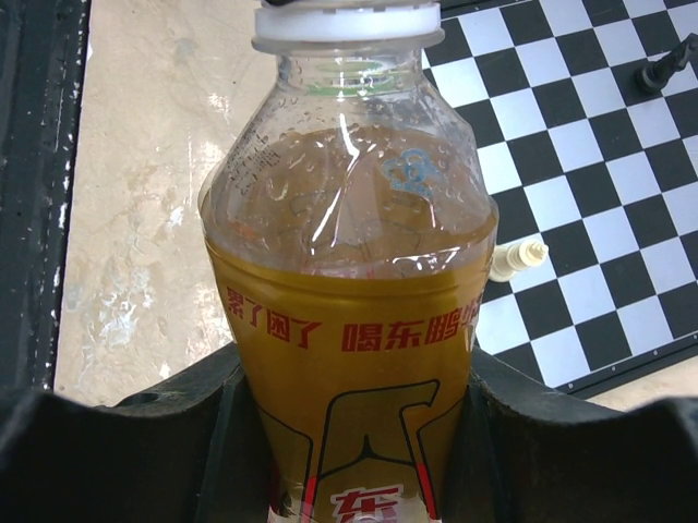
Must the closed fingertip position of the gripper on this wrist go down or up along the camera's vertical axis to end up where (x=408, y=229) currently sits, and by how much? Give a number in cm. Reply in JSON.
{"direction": "up", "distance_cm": 2.4}

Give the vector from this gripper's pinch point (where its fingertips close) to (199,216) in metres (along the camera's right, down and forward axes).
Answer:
(-0.113, -0.055, 0.158)

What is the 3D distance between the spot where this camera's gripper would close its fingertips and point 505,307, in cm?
18.5

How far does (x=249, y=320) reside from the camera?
7.3 cm

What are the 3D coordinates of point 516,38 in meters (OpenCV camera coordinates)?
(0.123, -0.179, 0.330)

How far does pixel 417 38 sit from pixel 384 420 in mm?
65

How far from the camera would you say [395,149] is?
68mm

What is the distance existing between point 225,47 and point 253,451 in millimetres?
321

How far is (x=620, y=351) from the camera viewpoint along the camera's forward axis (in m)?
0.306

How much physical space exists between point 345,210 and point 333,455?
0.162ft

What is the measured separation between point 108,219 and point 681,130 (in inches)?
17.31

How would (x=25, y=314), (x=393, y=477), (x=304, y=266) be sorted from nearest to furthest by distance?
(x=304, y=266) → (x=393, y=477) → (x=25, y=314)

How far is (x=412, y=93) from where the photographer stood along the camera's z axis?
71 millimetres

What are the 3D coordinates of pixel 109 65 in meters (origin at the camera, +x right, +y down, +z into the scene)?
(-0.184, -0.150, 0.314)

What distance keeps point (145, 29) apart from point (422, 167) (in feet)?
1.136

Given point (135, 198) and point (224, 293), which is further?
point (135, 198)

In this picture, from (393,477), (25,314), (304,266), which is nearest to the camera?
(304,266)

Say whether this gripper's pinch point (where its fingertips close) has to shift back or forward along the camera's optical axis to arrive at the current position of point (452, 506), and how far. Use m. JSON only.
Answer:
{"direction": "back", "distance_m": 0.053}

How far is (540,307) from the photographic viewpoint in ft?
0.996

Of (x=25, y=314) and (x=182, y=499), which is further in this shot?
(x=25, y=314)

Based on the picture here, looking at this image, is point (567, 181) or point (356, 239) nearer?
point (356, 239)

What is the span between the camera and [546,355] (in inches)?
11.81

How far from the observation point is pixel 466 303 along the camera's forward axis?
0.073 metres

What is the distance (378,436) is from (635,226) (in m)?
0.320

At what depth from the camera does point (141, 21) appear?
12.66 inches

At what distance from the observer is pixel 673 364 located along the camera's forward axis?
30.9 cm

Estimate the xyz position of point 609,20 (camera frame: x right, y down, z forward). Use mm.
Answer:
(203, -200, 342)
